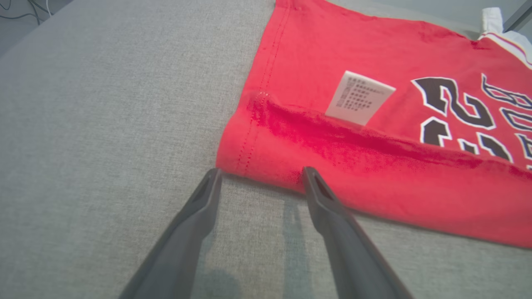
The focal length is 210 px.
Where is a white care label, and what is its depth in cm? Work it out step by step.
Pixel: (360, 98)
Edges: (335, 91), (378, 109)
Size in pixels = sqrt((378 - 335)**2 + (109 - 91)**2) = 47 px
Physical size ~ 2.7 cm
Depth = focal length * physical size / size in pixels = 210 * 2.7 / 47 = 12.1 cm
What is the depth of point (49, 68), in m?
0.172
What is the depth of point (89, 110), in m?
0.150
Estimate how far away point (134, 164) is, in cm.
13.2
